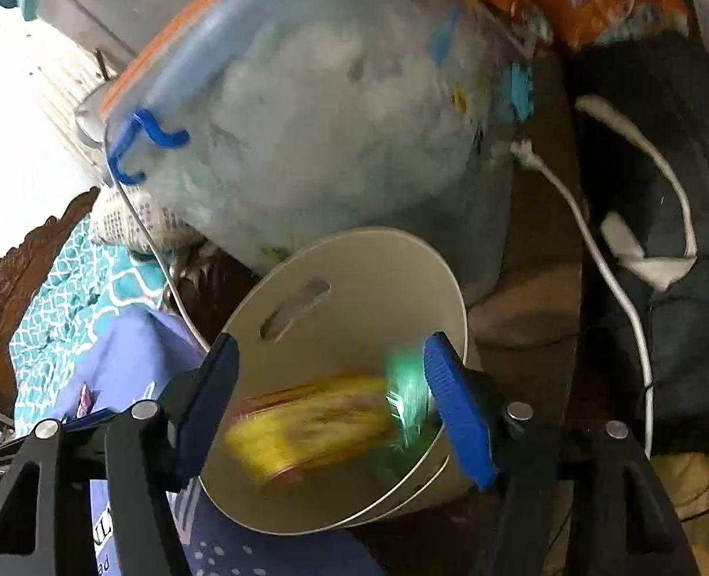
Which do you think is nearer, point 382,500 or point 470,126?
point 382,500

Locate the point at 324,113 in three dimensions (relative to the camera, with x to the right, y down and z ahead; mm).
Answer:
(-20, -124, 232)

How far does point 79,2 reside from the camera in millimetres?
209

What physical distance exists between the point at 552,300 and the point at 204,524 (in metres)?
0.378

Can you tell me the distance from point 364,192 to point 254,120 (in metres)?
0.108

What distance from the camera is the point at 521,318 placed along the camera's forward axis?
1.191 ft

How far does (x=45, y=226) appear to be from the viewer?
166.4 centimetres

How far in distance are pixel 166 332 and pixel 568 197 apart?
575 millimetres

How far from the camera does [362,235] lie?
0.254 meters

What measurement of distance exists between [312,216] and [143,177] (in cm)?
20.8

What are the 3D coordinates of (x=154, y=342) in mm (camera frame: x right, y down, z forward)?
(-253, 75, 401)

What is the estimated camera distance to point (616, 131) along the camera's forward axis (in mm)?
357

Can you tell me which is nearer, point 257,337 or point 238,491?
point 238,491

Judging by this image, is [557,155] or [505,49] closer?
[557,155]

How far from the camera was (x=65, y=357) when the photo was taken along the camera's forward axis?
831 mm

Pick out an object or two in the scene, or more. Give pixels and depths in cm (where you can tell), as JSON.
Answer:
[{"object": "bin", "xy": [359, 266], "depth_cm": 27.9}, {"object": "yellow wrapper", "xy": [313, 428]}]

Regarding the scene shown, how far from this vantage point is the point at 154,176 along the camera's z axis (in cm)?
35.6

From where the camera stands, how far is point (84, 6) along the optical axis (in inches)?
8.47
